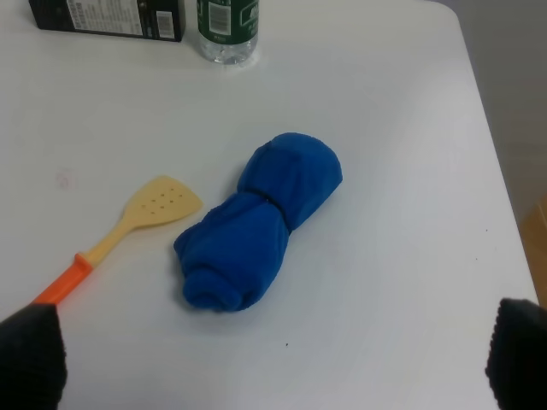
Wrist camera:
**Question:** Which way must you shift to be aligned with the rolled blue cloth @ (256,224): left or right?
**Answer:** Left, as far as I can tell.

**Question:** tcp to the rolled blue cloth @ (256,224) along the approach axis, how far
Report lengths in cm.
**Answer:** Looks like 23.8 centimeters.

